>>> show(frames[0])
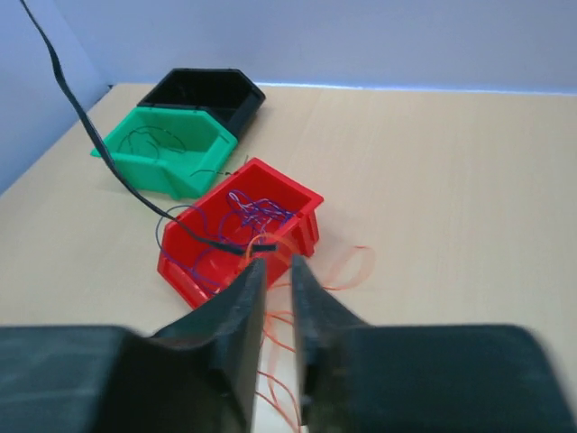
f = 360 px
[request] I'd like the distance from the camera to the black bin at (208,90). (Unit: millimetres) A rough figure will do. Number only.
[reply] 657
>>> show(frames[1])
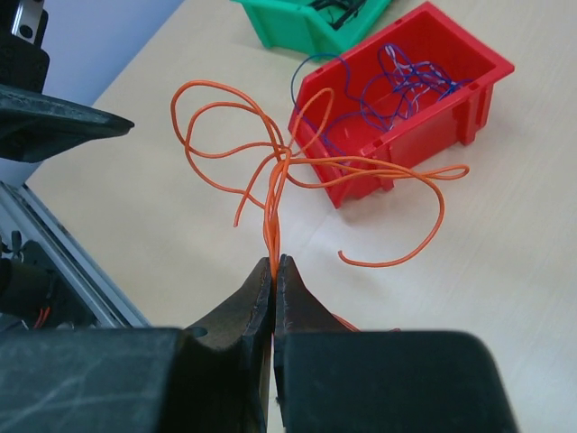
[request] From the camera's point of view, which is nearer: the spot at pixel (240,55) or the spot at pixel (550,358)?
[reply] spot at pixel (550,358)
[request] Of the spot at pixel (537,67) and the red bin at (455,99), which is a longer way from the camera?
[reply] spot at pixel (537,67)
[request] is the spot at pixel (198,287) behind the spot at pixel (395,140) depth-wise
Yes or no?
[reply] yes
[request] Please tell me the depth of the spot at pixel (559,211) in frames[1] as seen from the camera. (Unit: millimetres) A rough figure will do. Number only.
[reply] 294
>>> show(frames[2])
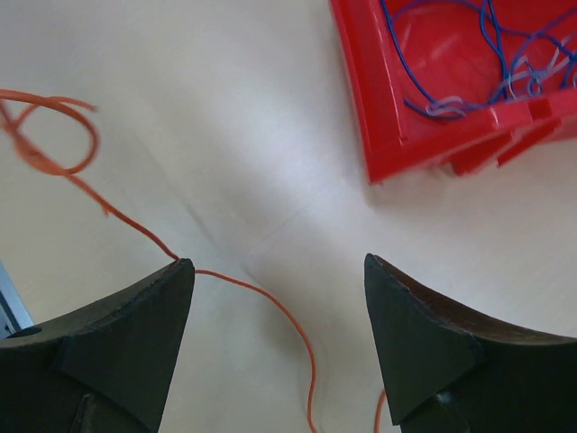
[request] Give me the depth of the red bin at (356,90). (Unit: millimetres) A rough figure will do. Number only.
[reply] 192
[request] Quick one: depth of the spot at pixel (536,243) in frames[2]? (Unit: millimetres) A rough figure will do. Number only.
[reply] 189
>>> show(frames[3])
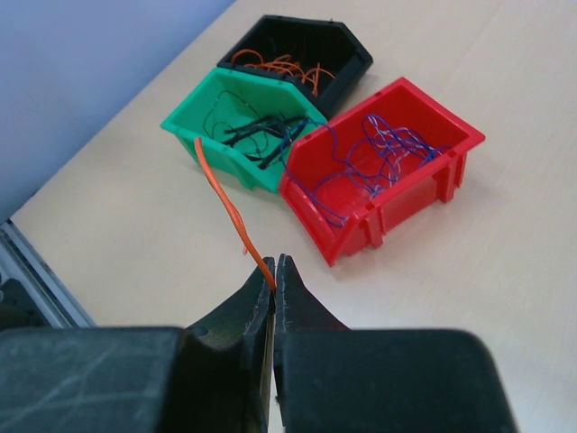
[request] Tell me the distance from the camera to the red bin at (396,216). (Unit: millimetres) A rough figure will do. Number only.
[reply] 361
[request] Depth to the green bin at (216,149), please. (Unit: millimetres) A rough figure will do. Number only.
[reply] 411
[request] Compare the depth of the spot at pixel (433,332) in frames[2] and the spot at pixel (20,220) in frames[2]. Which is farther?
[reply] spot at pixel (20,220) in frames[2]
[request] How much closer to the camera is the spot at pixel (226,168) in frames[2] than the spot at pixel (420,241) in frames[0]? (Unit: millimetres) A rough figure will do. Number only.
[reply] 202
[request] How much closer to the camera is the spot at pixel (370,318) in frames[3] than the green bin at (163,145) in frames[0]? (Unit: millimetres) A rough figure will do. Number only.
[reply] 285
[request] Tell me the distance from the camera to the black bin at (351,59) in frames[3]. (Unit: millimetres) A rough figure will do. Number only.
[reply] 476
